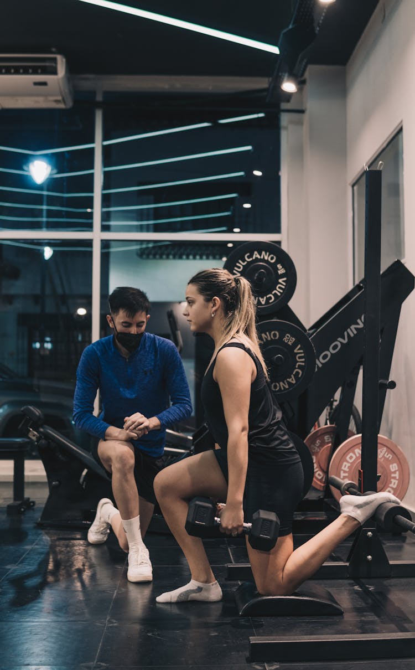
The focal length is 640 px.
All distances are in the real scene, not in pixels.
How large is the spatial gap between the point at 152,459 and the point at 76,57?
4184mm

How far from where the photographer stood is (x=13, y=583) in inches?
108

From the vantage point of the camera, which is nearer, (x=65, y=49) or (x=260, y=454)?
(x=260, y=454)

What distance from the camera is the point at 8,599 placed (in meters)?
2.52

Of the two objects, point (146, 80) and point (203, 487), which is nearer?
point (203, 487)

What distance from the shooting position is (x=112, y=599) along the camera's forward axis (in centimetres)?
253

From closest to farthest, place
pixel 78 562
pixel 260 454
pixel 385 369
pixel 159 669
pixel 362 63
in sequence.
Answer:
pixel 159 669 → pixel 260 454 → pixel 78 562 → pixel 385 369 → pixel 362 63

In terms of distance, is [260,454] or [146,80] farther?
[146,80]

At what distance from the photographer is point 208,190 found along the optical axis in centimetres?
636

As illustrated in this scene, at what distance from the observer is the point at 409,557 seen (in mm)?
3205

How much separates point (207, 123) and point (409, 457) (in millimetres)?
3940

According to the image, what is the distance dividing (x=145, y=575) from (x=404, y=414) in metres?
2.29

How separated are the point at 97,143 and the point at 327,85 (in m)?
2.27

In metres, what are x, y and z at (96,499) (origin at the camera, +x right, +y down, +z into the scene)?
(-0.68, 1.00, 3.90)

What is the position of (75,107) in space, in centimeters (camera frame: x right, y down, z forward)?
(-130, -223, 628)

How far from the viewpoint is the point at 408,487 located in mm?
4117

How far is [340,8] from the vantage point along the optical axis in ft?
16.3

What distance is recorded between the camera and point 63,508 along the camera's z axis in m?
3.93

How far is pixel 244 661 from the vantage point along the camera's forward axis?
76.4 inches

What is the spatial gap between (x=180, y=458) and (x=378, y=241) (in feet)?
4.24

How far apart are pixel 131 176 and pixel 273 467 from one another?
4731 mm

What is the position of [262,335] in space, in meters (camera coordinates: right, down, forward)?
(0.31, 0.00, 3.56)

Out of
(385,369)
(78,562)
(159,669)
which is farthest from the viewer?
(385,369)
